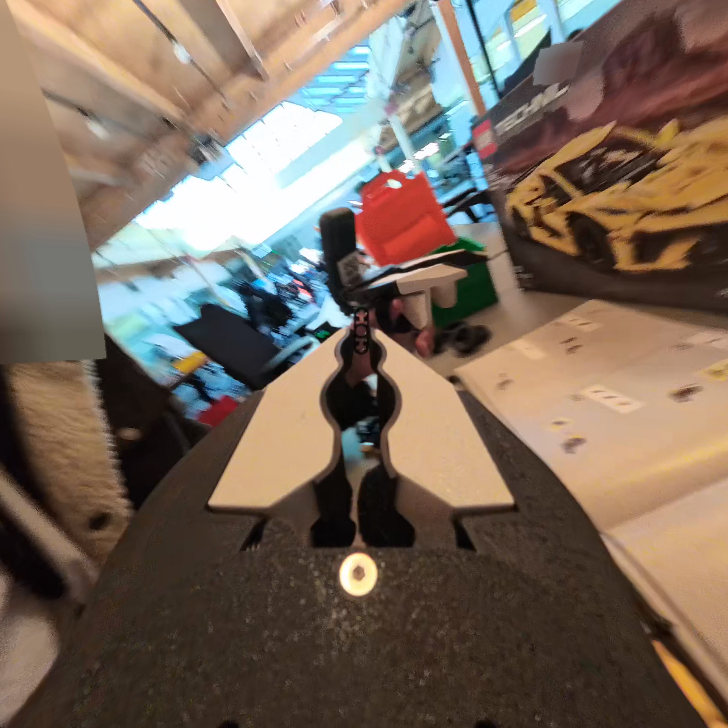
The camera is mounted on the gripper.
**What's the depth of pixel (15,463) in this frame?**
Roughly 0.243 meters

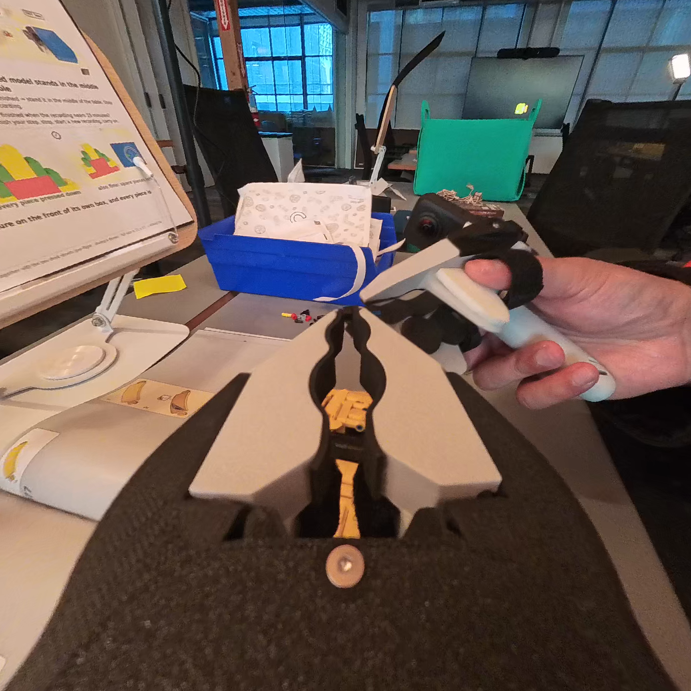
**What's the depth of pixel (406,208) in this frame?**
Roughly 1.131 meters

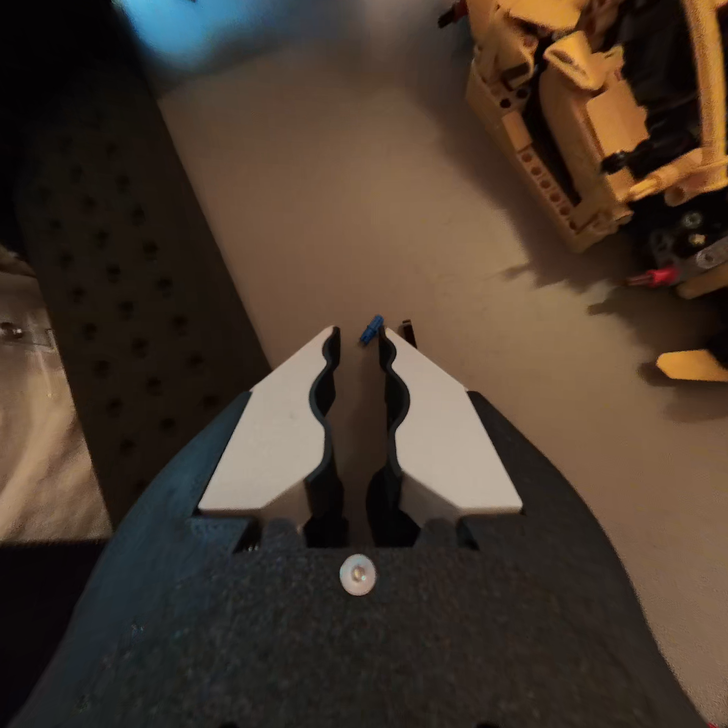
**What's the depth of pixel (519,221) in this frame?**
Roughly 0.151 meters

